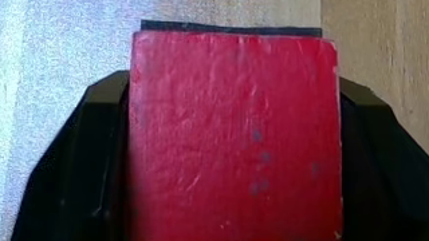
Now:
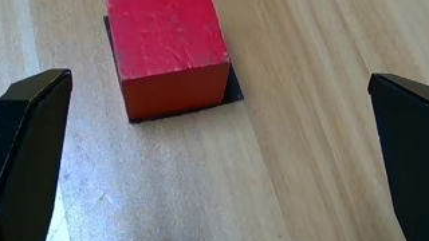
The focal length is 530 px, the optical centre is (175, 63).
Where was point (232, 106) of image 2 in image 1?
out of view
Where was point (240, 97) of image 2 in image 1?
hidden
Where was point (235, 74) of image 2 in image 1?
hidden
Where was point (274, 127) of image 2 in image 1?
out of view
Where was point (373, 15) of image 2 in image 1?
out of view
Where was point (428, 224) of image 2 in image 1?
on the gripper
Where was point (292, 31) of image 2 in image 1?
out of view
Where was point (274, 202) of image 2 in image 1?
out of view
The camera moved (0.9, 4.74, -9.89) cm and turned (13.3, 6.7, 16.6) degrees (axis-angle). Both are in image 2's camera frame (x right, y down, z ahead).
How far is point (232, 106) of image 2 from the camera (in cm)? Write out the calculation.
Same point in image 1: out of view, so can't triangulate
Estimated depth ≈ 21.9 cm
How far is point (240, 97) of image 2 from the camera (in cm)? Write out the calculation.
Same point in image 1: hidden, so can't triangulate
Estimated depth ≈ 22.1 cm
